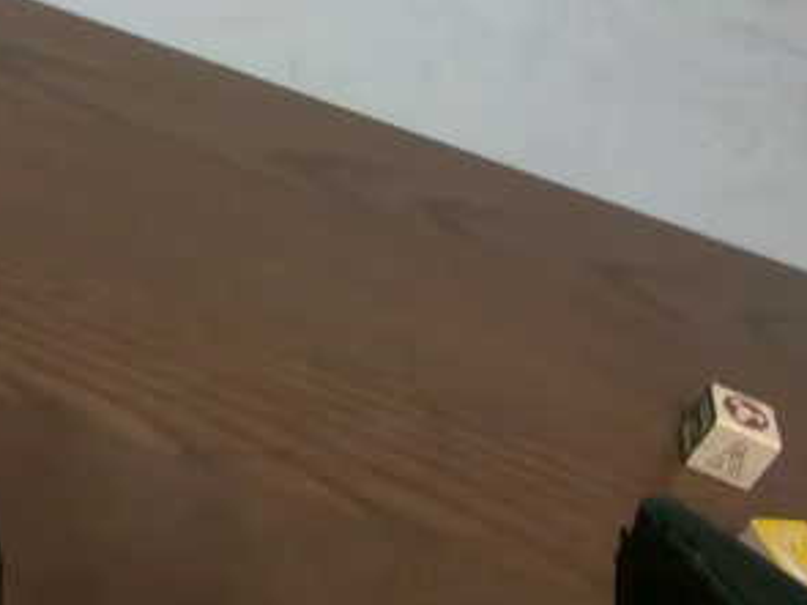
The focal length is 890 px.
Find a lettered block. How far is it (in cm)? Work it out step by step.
Pixel: (729, 425)
Endpoints: (715, 474), (747, 399)
Span in the image = √((747 - 715)² + (474 - 399)²) = 82 px
Real span ≈ 3.7 cm
Distance = focal length · real span / span in the image = 890 · 3.7 / 82 = 40.2 cm
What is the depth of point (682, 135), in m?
0.583
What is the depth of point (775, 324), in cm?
54.2
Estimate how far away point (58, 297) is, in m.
0.367
